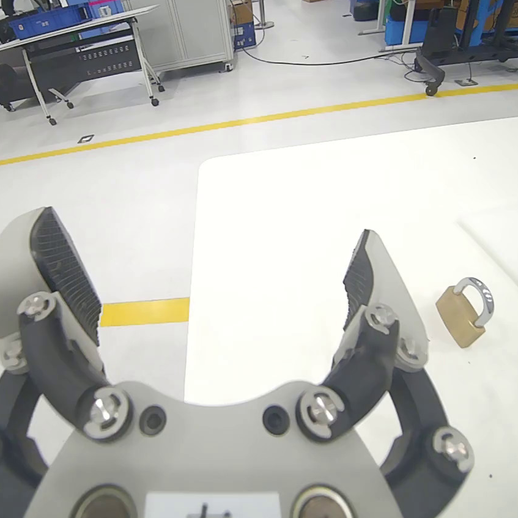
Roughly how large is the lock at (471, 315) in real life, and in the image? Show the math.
Physical size ≈ 4.4 cm
Endpoints: (453, 285), (483, 333)
Size in pixels = √((483 − 453)² + (333 − 285)²) = 57 px
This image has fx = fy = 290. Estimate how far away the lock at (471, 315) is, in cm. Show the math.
Distance from the camera = focal length × physical size / size in pixels = 290 × 4.4 / 57 = 22.4 cm
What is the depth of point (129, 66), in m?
2.825
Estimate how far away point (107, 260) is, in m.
1.450
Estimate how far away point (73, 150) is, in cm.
240.1
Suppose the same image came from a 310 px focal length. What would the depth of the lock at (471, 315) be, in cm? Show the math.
Distance from the camera = focal length × physical size / size in pixels = 310 × 4.4 / 57 = 23.9 cm
